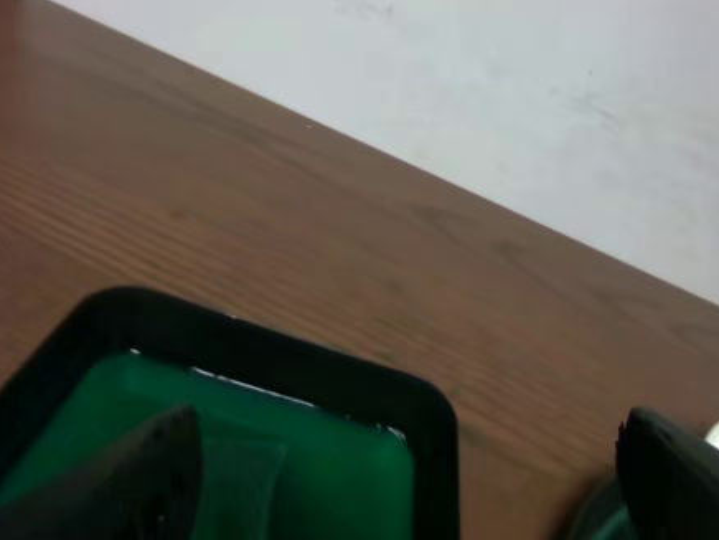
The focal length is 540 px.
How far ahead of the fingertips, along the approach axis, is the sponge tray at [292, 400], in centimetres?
14.8
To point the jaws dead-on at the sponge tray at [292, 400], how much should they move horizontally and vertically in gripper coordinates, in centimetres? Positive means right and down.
-6.2, 12.8
